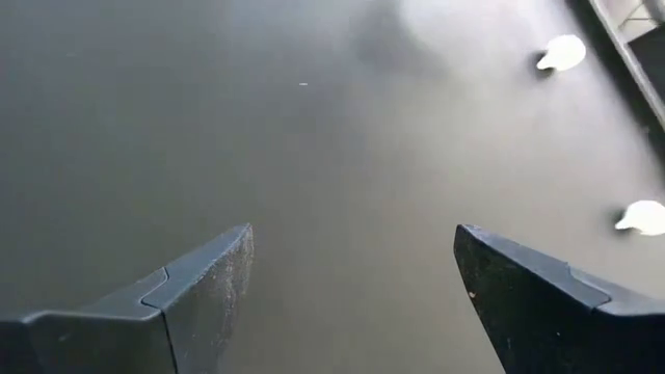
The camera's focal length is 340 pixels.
1. Of the spot at pixel (371, 165) and the spot at pixel (107, 96), which one is farther from the camera?
(1) the spot at pixel (371, 165)
(2) the spot at pixel (107, 96)
(1) the spot at pixel (371, 165)
2. the camera and the spot at pixel (396, 251) less than 11 cm apart?
(1) No
(2) Yes
(1) No
3. Of the spot at pixel (70, 214) and the spot at pixel (334, 206), which lies nearer to the camera?
(1) the spot at pixel (334, 206)
(2) the spot at pixel (70, 214)
(2) the spot at pixel (70, 214)
4. Which is closest to the camera between the spot at pixel (417, 102) and the spot at pixel (209, 103)?
(1) the spot at pixel (209, 103)
(2) the spot at pixel (417, 102)
(1) the spot at pixel (209, 103)
5. need distance the spot at pixel (417, 102) to the spot at pixel (209, 103)
(1) 23.3 cm
(2) 33.9 cm
(3) 16.0 cm
(3) 16.0 cm
